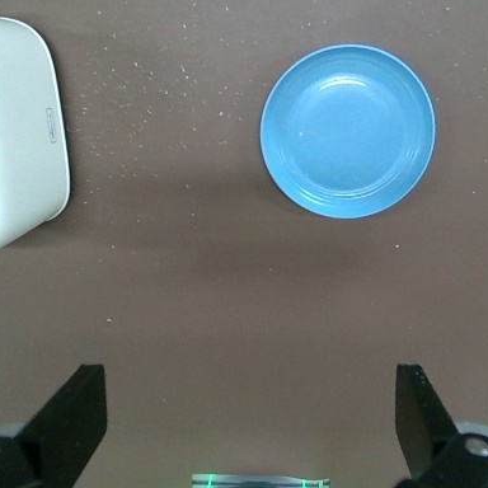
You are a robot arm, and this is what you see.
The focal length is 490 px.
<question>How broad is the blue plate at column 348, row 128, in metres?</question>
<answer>approximately 0.200 metres</answer>
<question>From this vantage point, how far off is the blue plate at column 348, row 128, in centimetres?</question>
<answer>approximately 57.5 centimetres</answer>
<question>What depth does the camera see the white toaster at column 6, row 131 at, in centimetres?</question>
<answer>approximately 44.6 centimetres</answer>
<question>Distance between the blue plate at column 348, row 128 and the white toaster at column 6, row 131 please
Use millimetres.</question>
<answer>approximately 353 millimetres</answer>
